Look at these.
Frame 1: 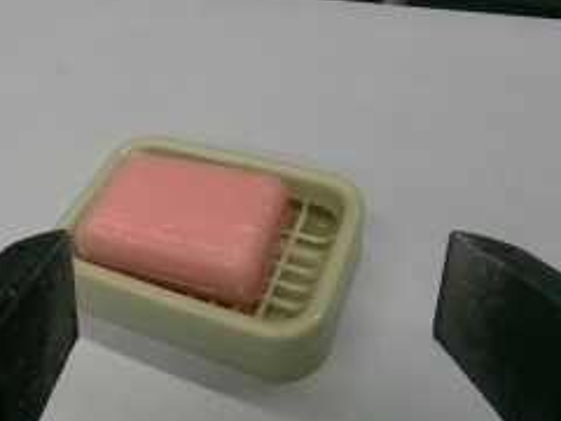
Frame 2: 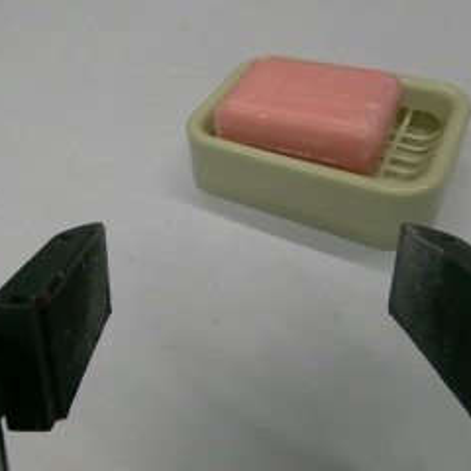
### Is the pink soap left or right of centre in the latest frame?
right

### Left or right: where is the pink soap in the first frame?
left

